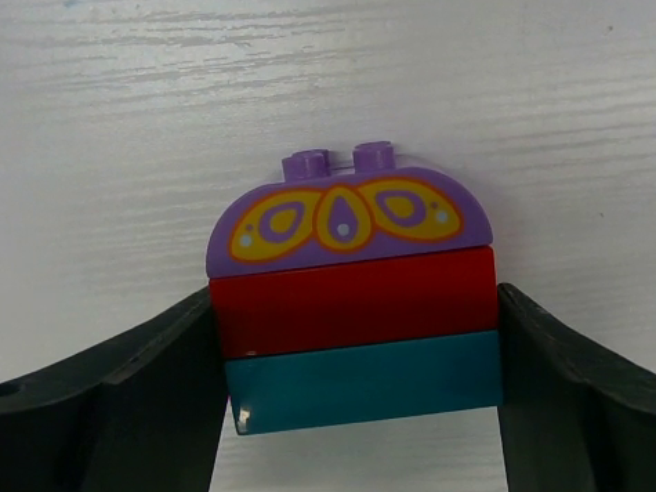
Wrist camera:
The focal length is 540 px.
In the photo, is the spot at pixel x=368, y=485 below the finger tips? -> yes
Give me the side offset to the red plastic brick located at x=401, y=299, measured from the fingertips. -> right: 1.0 centimetres
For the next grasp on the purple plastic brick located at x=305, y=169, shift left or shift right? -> left
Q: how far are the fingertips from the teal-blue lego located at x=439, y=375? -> about 3.7 centimetres
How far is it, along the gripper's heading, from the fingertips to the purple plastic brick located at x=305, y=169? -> about 1.1 centimetres
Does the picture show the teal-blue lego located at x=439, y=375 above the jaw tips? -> no
